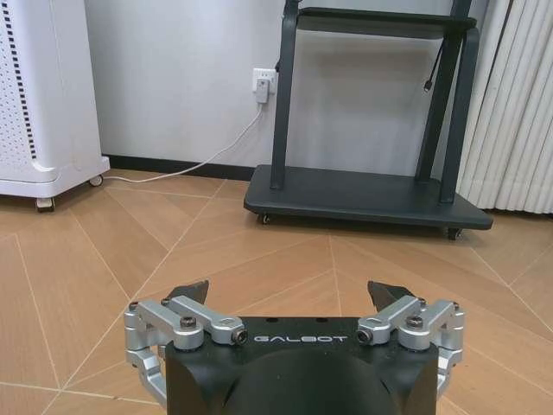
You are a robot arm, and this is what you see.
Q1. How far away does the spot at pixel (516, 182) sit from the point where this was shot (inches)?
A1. That's 45.2 inches.

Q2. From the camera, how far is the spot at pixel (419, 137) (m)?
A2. 1.274 meters from the camera.

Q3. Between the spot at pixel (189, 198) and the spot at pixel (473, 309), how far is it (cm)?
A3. Roughly 88.0 centimeters.

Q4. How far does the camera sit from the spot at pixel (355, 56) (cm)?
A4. The camera is 119.5 centimeters from the spot at pixel (355, 56).

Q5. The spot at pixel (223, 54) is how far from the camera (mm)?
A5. Close to 1237 millimeters.

